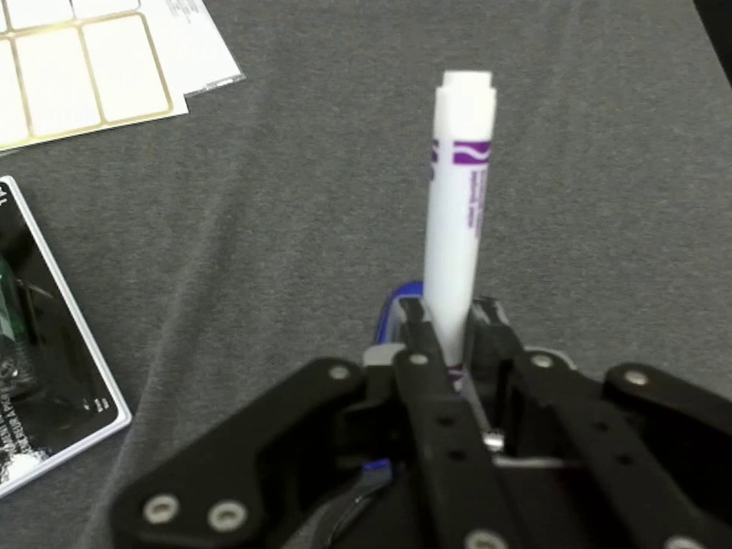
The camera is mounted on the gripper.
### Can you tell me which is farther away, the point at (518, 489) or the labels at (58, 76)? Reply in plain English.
My answer is the labels at (58, 76).

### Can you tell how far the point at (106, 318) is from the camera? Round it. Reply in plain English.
0.36m or so.

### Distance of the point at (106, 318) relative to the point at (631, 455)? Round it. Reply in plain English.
About 0.35m, straight-line.

